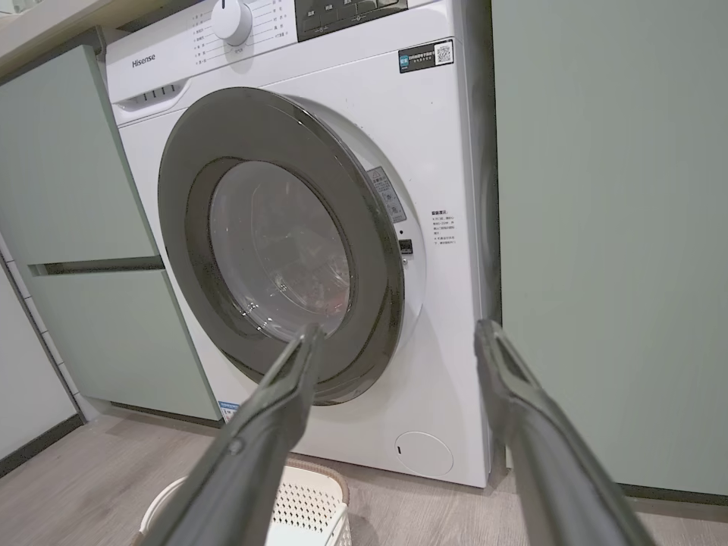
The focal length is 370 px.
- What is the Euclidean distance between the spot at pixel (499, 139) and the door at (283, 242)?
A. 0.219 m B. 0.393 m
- B.
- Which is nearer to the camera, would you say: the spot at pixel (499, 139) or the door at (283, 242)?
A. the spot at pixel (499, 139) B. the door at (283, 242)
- A.
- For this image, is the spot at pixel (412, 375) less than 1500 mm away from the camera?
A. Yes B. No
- A.
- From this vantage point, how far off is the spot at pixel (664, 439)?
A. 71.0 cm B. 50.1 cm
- B.
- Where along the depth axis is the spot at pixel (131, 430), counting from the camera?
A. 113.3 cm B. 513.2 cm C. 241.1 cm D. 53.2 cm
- A.
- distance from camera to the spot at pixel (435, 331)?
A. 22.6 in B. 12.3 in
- A.
